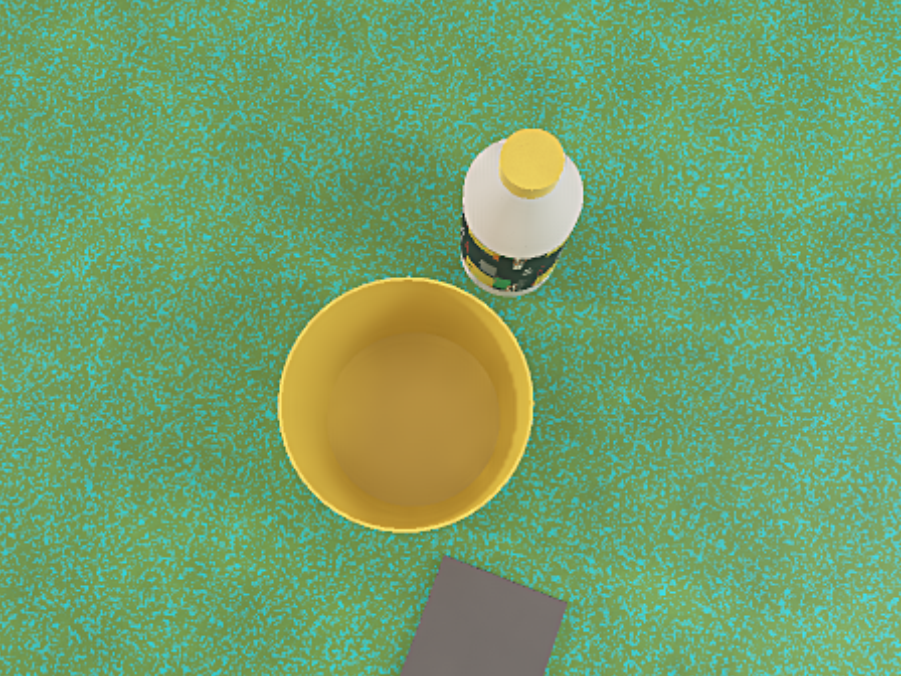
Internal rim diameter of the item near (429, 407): 12 cm
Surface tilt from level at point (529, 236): 60°
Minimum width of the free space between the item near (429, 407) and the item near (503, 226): 3 cm
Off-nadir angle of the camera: 10°
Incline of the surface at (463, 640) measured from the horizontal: 0°
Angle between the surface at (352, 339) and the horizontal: 82°
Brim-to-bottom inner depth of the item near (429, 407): 10 cm
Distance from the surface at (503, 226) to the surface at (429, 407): 15 cm
